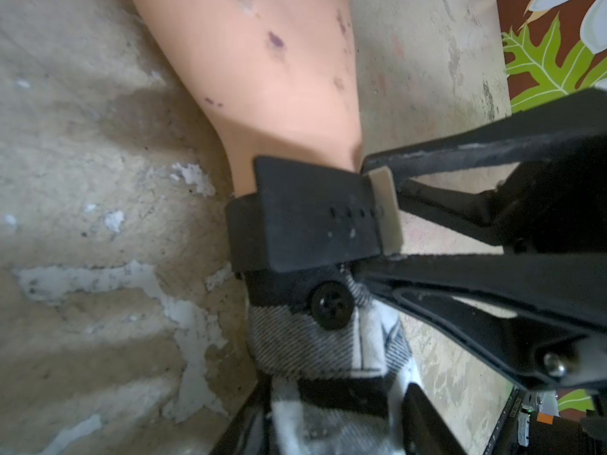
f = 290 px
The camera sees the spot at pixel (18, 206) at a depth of 3.3in.
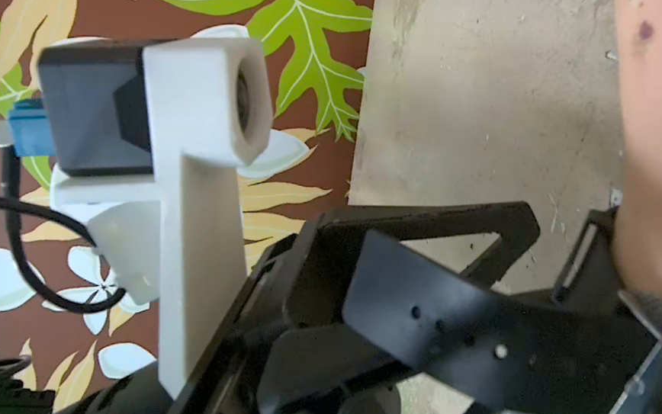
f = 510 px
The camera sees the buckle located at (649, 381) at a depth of 3.3in.
